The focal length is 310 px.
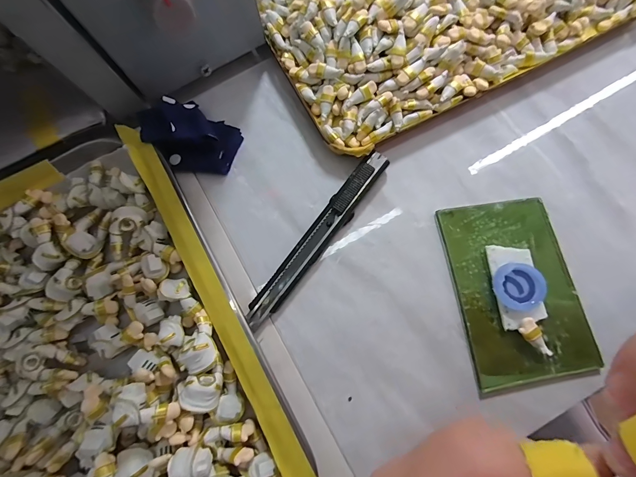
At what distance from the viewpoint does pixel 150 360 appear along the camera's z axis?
17.5 centimetres

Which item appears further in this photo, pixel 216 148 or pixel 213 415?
pixel 216 148

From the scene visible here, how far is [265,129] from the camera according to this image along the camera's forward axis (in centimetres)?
21.2

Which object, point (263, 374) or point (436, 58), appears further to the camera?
point (436, 58)

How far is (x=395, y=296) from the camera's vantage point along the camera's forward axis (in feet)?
0.623

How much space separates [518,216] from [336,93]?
5.35 inches

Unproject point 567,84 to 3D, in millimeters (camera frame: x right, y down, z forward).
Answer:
(166, -103, 209)

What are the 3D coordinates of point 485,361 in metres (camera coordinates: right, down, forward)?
(0.096, 0.071, 0.180)

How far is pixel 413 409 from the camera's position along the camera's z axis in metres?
0.177

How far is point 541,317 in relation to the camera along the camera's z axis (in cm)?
17.7

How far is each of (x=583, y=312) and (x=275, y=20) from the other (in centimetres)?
26.0

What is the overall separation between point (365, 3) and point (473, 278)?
17.7 centimetres

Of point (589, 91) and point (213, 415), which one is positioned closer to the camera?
point (213, 415)

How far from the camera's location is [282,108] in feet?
0.708

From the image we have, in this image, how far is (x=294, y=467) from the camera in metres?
0.156

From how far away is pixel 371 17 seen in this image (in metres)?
0.191

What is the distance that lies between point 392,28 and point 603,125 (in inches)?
5.92

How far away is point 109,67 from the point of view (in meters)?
0.174

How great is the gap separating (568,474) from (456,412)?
0.093 metres

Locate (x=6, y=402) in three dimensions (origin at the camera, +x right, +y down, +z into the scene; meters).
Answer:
(-0.168, 0.088, 0.169)

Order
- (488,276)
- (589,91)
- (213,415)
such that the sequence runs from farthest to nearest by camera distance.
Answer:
(589,91), (488,276), (213,415)

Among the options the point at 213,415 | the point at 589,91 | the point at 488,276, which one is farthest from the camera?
the point at 589,91

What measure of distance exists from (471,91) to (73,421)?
295 mm
